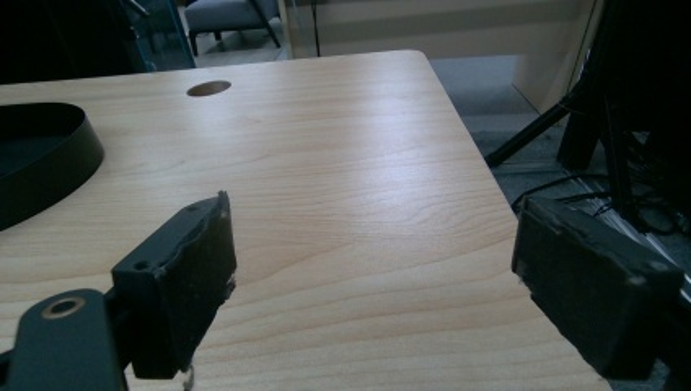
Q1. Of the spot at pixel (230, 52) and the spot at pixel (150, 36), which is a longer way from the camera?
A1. the spot at pixel (230, 52)

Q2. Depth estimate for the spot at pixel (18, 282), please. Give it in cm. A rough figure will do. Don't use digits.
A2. eighteen centimetres

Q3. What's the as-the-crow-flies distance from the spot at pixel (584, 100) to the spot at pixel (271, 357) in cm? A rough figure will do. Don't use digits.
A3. one hundred thirteen centimetres

